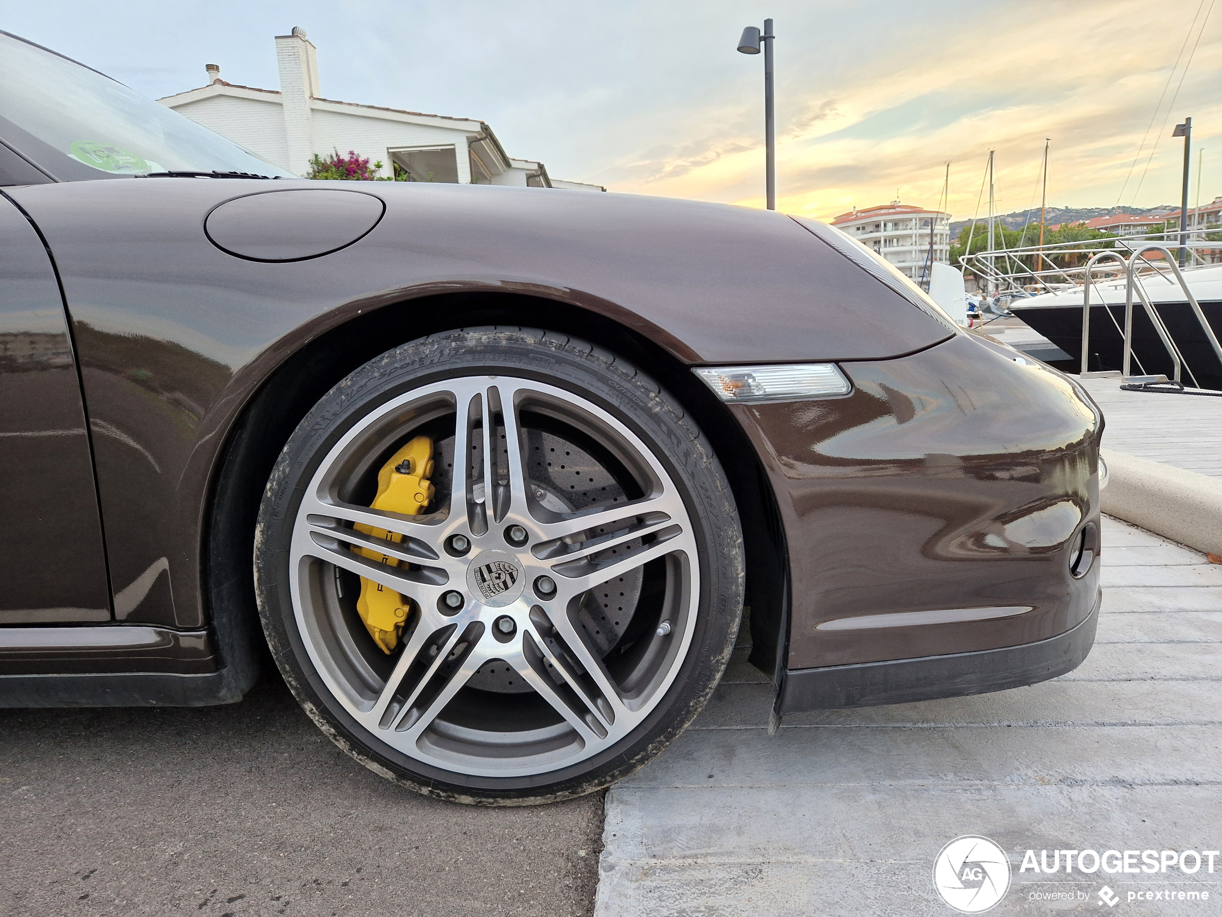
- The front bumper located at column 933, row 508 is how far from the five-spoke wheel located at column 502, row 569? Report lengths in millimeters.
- About 567 millimeters apart.
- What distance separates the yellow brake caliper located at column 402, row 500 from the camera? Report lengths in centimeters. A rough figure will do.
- Roughly 130 centimeters from the viewpoint.
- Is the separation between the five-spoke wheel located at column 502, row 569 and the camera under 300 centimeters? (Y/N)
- Y.
